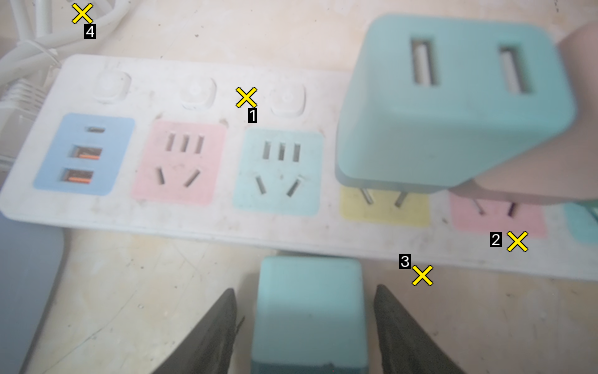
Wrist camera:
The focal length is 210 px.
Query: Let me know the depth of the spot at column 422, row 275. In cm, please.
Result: 10.0 cm
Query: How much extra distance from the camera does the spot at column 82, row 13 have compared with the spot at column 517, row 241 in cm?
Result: 8.0 cm
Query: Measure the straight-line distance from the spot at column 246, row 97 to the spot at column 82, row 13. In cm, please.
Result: 17.2 cm
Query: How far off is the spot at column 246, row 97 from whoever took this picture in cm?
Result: 9.5 cm
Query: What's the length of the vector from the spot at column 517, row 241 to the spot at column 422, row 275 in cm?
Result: 3.9 cm
